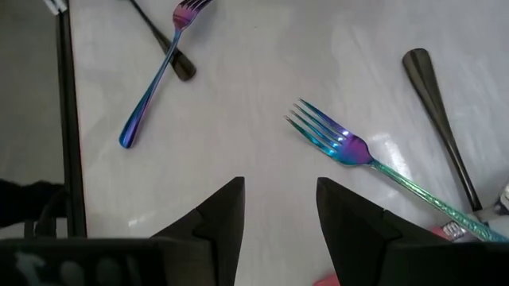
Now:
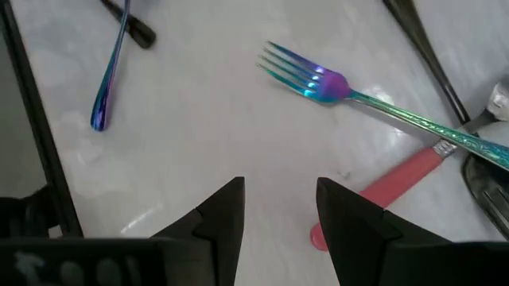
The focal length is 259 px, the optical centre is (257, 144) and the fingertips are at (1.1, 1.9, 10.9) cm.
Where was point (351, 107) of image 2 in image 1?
[369, 173]
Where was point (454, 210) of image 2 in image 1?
out of view
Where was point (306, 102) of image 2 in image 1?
[326, 159]
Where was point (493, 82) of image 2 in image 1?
[507, 175]
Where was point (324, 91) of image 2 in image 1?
[345, 153]
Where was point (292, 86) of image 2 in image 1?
[316, 142]
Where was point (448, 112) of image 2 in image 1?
[460, 196]
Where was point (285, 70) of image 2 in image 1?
[311, 127]
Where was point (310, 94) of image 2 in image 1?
[332, 153]
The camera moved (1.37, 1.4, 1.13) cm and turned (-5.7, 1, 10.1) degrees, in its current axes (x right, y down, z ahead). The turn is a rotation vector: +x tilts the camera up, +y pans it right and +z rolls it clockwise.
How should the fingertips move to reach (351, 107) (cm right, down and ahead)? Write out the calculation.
In image 1: (369, 173)
Lens distortion: small
Corrected for the turn = (369, 173) rotated by (5.7, -1, -10.1) degrees = (364, 128)
Disparity in y = 128 - 107 = 21 px
Pixels from centre = 128 - 144 = -16 px
Depth = (focal length * move down - pixels from centre * move ahead) / disparity = (259 * 1.4 - (-16) * 1.13) / 21 = (362.6 - (-18.08)) / 21 = 380.68 / 21 = 18.1 cm
Right of the camera = (x - centre x) * depth / focal length = (351 - 257) * 18.1 / 259 = 6.6 cm
Down from the camera = (y - centre y) * depth / focal length = (107 - 144) * 18.1 / 259 = -2.6 cm
Offset = (right, down, depth) - fingertips = (6.6, -2.6, 18.1) - (1.1, 1.9, 10.9) = (5.5, -4.5, 7.2) cm
Between the fingers? no
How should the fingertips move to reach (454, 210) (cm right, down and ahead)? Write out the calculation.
In image 1: out of view, so can't triangulate
Depth: about 16.3 cm
Right of the camera: about 12.6 cm
Down from the camera: about 4.2 cm
Offset = (right, down, depth) - fingertips = (12.6, 4.2, 16.3) - (1.1, 1.9, 10.9) = (11.5, 2.3, 5.4) cm
Between the fingers? no
